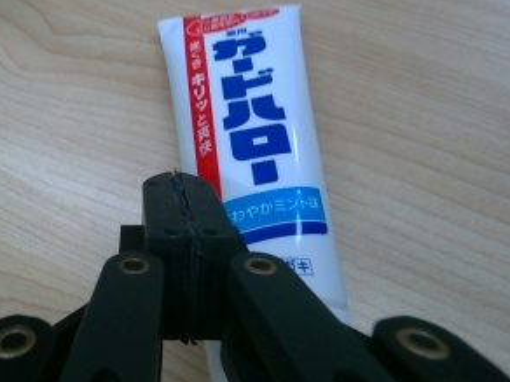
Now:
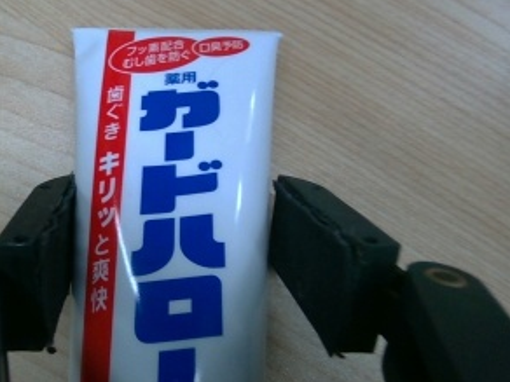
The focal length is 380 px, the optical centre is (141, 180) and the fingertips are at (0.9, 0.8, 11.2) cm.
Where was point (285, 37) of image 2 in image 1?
[304, 13]
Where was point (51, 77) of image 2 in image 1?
[144, 57]
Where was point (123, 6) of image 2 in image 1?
[187, 10]
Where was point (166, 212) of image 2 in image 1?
[240, 97]
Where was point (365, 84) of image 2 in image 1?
[369, 33]
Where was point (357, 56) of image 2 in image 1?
[359, 17]
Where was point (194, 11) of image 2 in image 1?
[236, 6]
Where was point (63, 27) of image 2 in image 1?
[148, 27]
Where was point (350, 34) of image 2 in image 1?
[351, 4]
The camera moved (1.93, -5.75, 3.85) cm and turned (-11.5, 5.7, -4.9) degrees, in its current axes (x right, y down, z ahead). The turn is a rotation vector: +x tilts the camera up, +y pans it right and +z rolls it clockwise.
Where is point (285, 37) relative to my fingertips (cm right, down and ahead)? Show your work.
Match in image 1: (304, 13)
Lens distortion: small
With the camera's turn undone = (304, 13) rotated by (11.5, -5.7, 4.9) degrees = (294, -64)
Disparity in y = -64 - 37 = -101 px
Pixels from centre = -64 - 180 = -244 px
Depth = (focal length × move down - pixels from centre × move ahead) / disparity = (380 × (-5.75) - (-244) × 3.85) / (-101) = (-2185 - (-939.4)) / (-101) = -1245.6 / (-101) = 12.3 cm
Right of the camera = (x - centre x) × depth / focal length = (285 - 141) × 12.3 / 380 = 4.7 cm
Down from the camera = (y - centre y) × depth / focal length = (37 - 180) × 12.3 / 380 = -4.6 cm
Offset = (right, down, depth) - fingertips = (4.7, -4.6, 12.3) - (0.9, 0.8, 11.2) = (3.8, -5.4, 1.1) cm
Between the fingers? no
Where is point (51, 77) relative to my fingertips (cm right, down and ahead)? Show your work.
Match in image 1: (144, 57)
Lens distortion: small
With the camera's turn undone = (144, 57) rotated by (11.5, -5.7, 4.9) degrees = (120, -36)
Disparity in y = -36 - 77 = -113 px
Pixels from centre = -36 - 180 = -216 px
Depth = (focal length × move down - pixels from centre × move ahead) / disparity = (380 × (-5.75) - (-216) × 3.85) / (-113) = (-2185 - (-831.6)) / (-113) = -1353.4 / (-113) = 12.0 cm
Right of the camera = (x - centre x) × depth / focal length = (51 - 141) × 12.0 / 380 = -2.8 cm
Down from the camera = (y - centre y) × depth / focal length = (77 - 180) × 12.0 / 380 = -3.3 cm
Offset = (right, down, depth) - fingertips = (-2.8, -3.3, 12.0) - (0.9, 0.8, 11.2) = (-3.7, -4.1, 0.8) cm
Between the fingers? no
